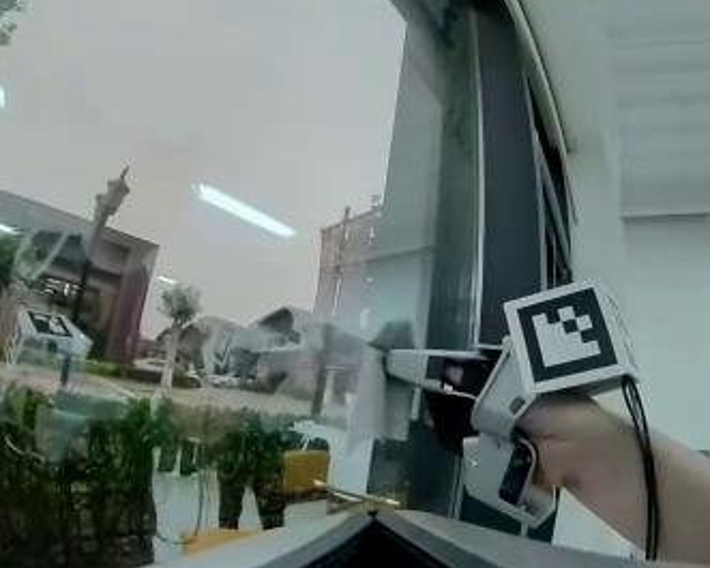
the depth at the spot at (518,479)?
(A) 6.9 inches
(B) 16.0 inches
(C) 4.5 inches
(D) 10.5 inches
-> (A) 6.9 inches
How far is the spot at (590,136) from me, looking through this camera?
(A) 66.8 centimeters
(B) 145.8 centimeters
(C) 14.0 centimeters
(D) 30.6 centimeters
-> (B) 145.8 centimeters
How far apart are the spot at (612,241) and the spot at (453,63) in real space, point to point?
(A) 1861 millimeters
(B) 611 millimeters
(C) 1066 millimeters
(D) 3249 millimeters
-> (C) 1066 millimeters
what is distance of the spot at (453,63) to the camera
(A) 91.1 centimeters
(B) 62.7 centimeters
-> (A) 91.1 centimeters
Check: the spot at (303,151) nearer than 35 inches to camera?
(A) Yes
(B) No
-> (A) Yes
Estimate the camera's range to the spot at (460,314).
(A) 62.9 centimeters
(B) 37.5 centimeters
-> (A) 62.9 centimeters
